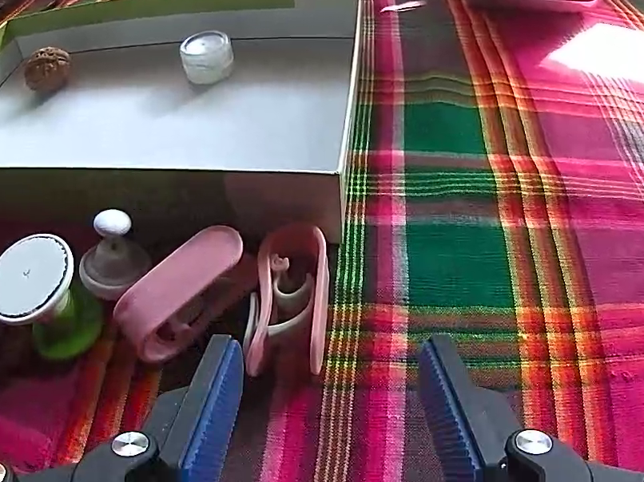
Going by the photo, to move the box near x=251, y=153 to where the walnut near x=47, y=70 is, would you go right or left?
Left.
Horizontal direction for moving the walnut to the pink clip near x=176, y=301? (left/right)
Right.
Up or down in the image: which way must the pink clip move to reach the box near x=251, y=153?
Up.
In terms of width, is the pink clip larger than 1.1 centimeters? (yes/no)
Yes.
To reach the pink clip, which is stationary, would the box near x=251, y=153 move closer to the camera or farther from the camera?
Closer.
